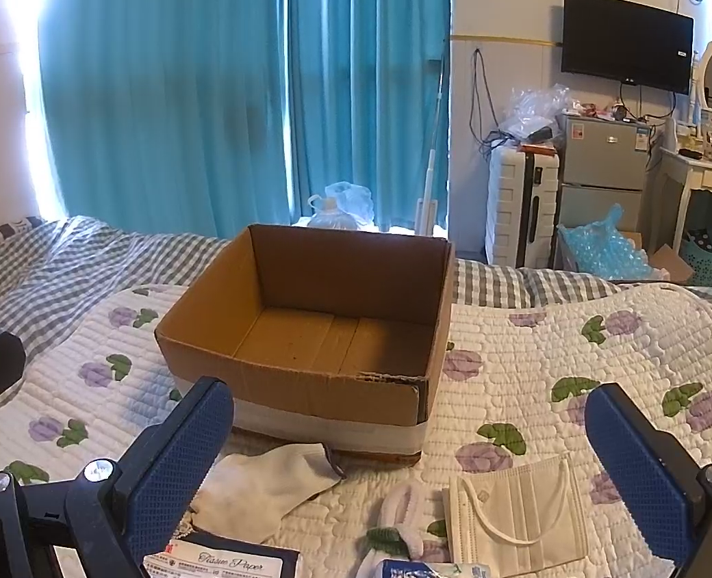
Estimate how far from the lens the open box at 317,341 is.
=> roughly 45.0 centimetres
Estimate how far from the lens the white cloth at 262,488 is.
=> roughly 27.2 centimetres
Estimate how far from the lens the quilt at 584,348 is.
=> roughly 40.1 centimetres
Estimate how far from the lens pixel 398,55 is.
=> roughly 195.8 centimetres
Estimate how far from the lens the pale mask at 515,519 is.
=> roughly 25.4 centimetres
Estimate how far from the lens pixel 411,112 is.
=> roughly 209.2 centimetres
